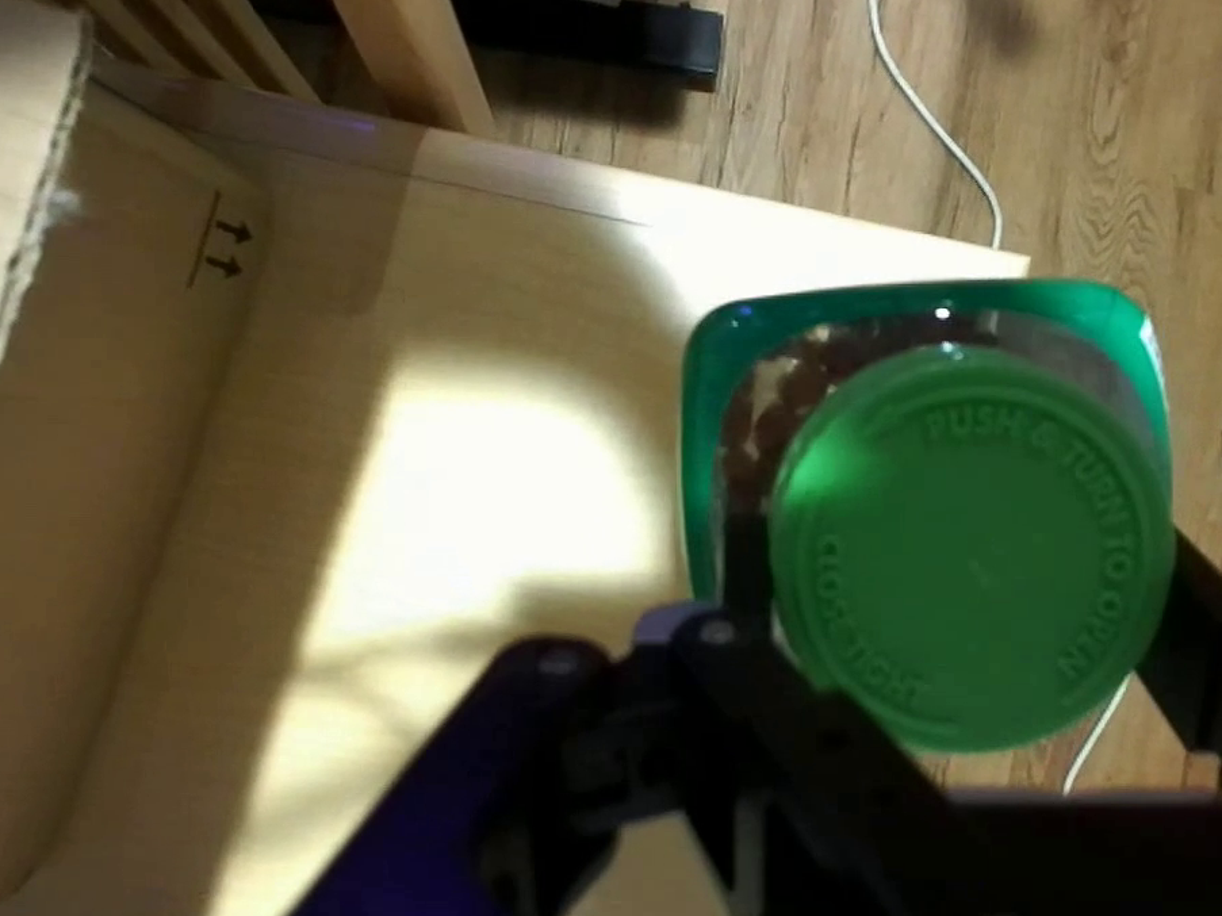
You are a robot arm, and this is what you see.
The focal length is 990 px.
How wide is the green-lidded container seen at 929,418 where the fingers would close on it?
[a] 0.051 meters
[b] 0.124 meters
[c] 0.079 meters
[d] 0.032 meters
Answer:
[c] 0.079 meters
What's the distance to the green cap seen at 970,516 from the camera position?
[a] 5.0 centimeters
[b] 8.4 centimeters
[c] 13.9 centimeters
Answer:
[c] 13.9 centimeters
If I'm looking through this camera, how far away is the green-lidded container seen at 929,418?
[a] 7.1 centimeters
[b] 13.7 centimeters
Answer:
[b] 13.7 centimeters
